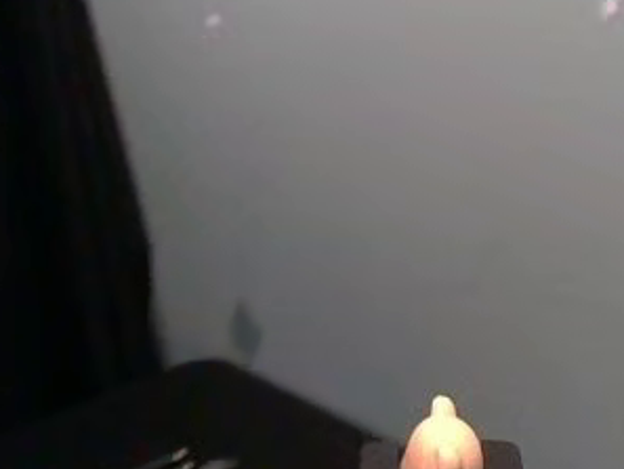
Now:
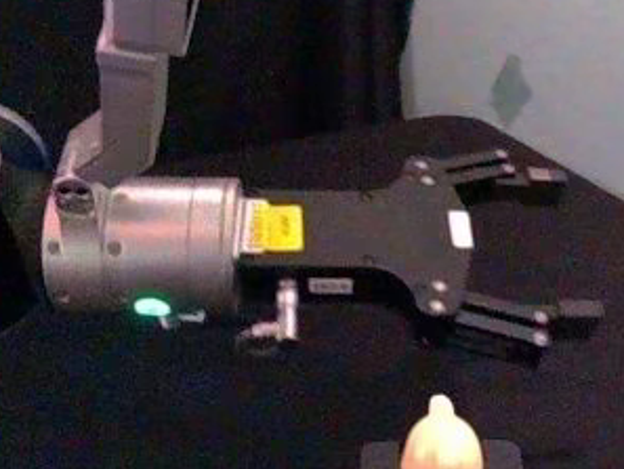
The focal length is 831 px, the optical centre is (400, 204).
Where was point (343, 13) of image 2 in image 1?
[82, 280]
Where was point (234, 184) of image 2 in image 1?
out of view
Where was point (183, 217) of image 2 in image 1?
out of view
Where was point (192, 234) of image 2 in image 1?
out of view
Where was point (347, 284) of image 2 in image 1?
out of view
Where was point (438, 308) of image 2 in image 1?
out of view
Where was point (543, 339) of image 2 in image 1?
out of view
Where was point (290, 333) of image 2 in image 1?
out of view
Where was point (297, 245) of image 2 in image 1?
out of view
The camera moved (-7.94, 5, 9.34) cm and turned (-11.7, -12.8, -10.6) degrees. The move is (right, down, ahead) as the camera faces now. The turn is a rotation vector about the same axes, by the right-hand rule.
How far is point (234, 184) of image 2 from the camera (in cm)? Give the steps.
Match in image 1: out of view, so can't triangulate
Estimated depth ≈ 34.6 cm
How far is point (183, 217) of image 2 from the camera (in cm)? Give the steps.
Match in image 1: out of view, so can't triangulate
Estimated depth ≈ 33.0 cm
